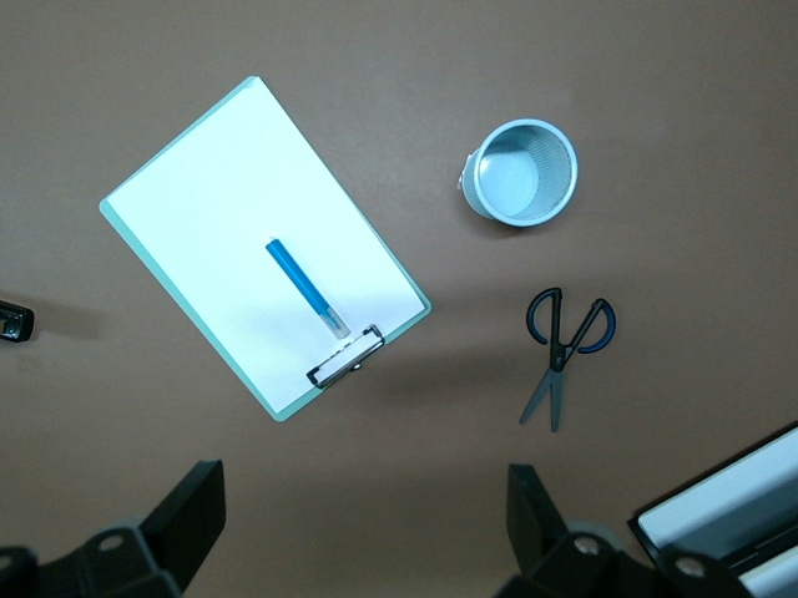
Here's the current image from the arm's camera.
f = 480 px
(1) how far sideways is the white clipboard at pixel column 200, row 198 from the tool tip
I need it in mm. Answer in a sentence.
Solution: Compared with the fingertips, the white clipboard at pixel column 200, row 198 sits off to the side by 201 millimetres left.
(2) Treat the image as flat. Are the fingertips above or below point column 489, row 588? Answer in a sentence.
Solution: The fingertips appear above point column 489, row 588 in the image.
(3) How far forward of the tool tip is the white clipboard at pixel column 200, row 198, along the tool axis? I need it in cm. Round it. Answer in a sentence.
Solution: Ignoring sideways offset, the white clipboard at pixel column 200, row 198 is ahead of the fingertips along the approach axis by 37 centimetres.
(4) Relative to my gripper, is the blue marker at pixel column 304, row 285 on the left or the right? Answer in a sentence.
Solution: In the photo, the blue marker at pixel column 304, row 285 is found to the left of the gripper.
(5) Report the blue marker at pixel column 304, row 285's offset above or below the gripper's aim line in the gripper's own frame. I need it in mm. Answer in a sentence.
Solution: The TCP, moving up or down in the tool frame to center on the blue marker at pixel column 304, row 285, needs to go 35 millimetres up.
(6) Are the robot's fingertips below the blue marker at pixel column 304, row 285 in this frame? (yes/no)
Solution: Yes.
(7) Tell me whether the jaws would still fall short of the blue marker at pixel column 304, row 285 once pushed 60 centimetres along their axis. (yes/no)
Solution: no
